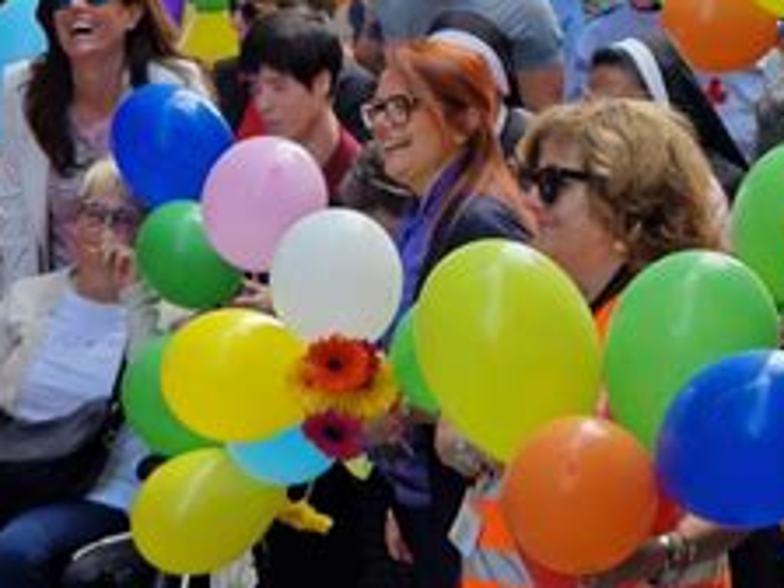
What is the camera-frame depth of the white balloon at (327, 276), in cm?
592.6
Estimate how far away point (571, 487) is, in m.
5.129
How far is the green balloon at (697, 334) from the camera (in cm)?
523.4
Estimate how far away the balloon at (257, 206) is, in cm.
637.5
